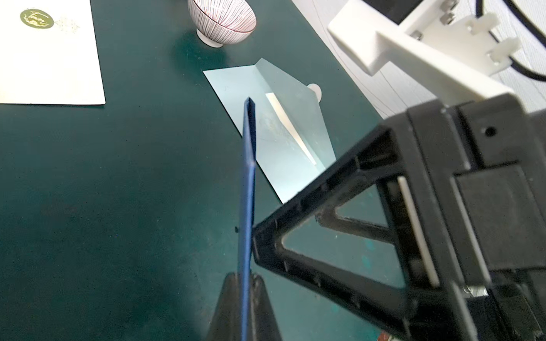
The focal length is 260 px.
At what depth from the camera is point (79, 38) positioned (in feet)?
0.871

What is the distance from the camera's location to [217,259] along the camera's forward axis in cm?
25.5

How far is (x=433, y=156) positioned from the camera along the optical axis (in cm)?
8.0

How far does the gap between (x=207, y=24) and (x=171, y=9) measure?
0.302 ft

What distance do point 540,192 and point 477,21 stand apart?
0.078m

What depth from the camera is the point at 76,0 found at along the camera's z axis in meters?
0.284

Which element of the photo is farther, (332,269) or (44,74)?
(44,74)

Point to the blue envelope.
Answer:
(248, 160)

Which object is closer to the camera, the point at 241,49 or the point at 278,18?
the point at 241,49

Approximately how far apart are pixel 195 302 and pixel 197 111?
20.1 cm

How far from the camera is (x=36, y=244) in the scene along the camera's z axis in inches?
7.05

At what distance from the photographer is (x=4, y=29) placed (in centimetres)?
22.2

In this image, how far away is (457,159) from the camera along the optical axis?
79 mm

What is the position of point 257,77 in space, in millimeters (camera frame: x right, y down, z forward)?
(-27, -147, 420)

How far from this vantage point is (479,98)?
106mm

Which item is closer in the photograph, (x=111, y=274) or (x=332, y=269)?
(x=332, y=269)

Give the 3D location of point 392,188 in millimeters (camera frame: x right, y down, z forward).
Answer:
(37, 5, 87)

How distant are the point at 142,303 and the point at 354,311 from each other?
7.05 inches
